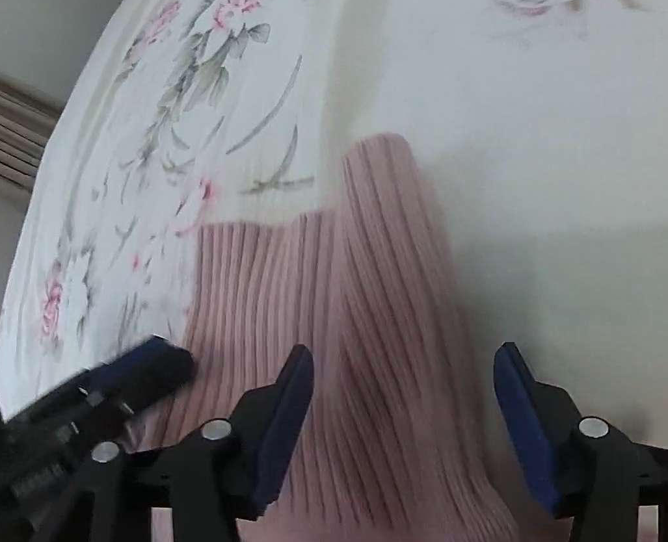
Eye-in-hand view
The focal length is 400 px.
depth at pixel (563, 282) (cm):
10.8
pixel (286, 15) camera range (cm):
25.1
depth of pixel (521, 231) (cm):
12.1
